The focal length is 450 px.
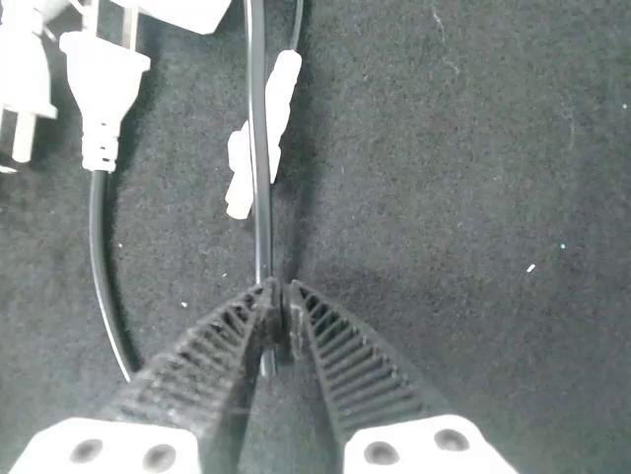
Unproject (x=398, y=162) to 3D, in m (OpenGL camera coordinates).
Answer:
(0.027, 0.020, -0.135)

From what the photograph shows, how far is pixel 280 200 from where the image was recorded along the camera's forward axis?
13.6 centimetres

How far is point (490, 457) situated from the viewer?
2.83 inches

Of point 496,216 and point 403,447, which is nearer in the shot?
point 403,447

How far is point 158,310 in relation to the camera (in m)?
0.14

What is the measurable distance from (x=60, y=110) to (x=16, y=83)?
0.01m

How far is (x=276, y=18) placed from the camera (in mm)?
141

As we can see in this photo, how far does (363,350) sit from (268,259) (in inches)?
1.70

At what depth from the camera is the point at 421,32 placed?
0.14m

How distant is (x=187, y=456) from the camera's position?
69mm

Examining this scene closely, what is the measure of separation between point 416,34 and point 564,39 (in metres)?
0.04

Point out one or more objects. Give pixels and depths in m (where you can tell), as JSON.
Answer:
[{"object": "small white plug", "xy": [279, 98], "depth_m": 0.136}, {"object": "thin black cord", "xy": [258, 148]}]

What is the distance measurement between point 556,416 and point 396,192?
7.7 centimetres

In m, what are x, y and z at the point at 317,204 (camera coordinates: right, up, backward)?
(0.003, 0.008, -0.135)

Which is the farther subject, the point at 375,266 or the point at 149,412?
the point at 375,266

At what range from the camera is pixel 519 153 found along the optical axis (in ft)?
0.44

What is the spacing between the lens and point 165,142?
0.14 meters
